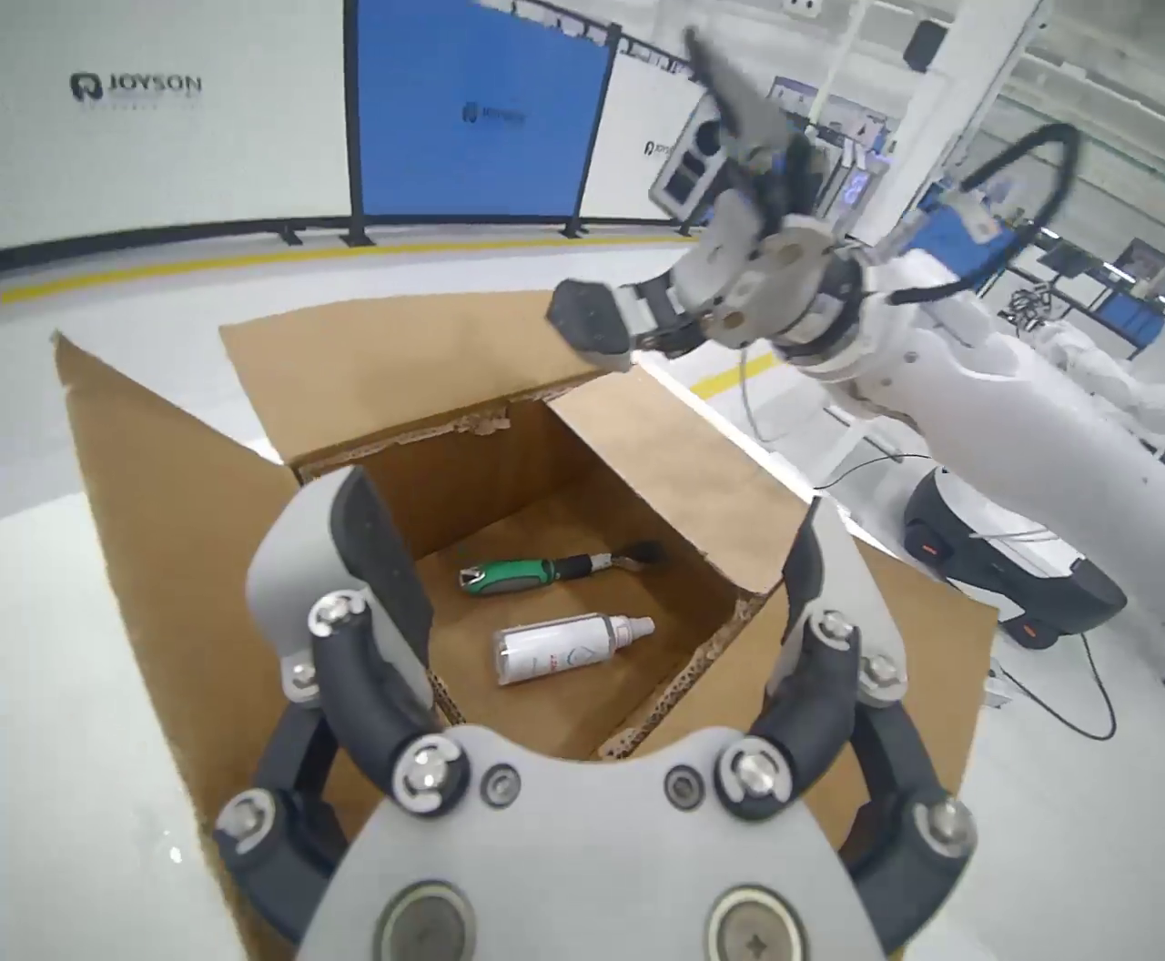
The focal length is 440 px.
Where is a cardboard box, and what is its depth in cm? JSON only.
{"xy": [495, 445], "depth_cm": 37.1}
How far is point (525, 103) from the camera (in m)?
2.215
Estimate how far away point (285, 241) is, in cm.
193.1
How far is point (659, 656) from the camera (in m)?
0.395
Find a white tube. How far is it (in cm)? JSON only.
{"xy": [528, 652], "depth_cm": 32.8}
